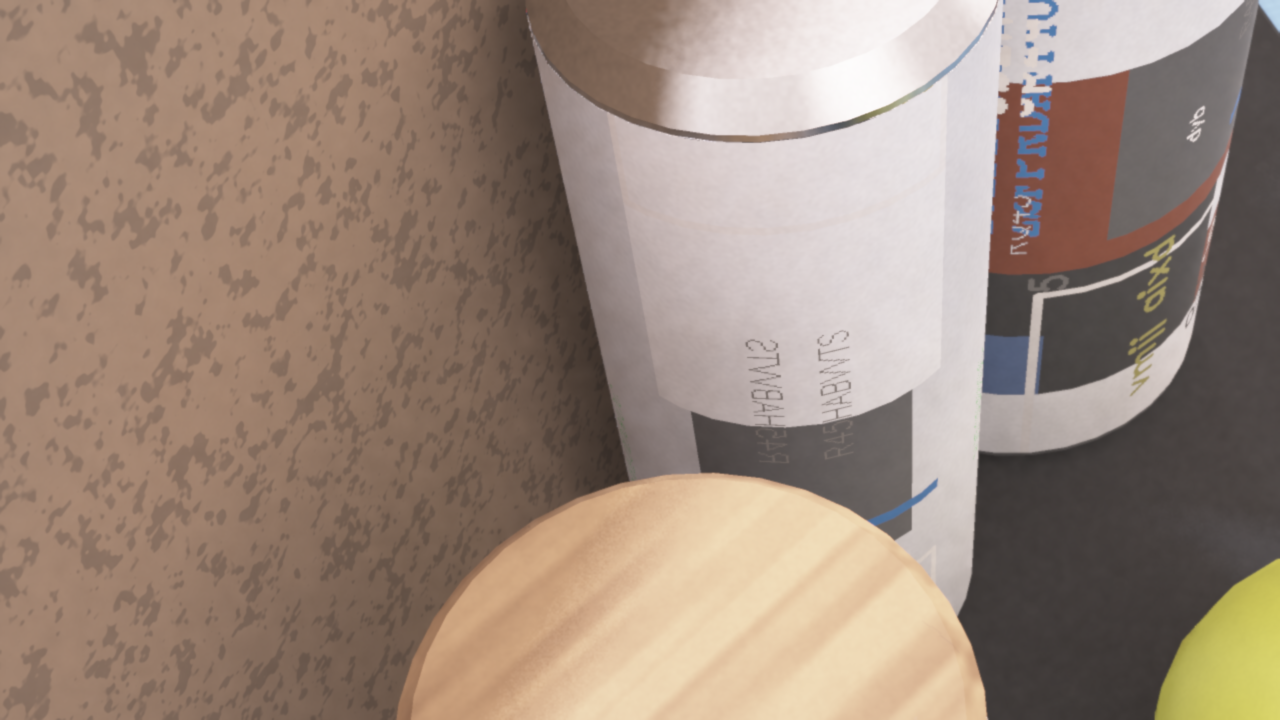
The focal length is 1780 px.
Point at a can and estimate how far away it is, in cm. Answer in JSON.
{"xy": [789, 241], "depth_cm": 19.4}
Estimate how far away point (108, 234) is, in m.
0.160
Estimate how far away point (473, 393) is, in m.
0.236
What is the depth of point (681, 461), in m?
0.237
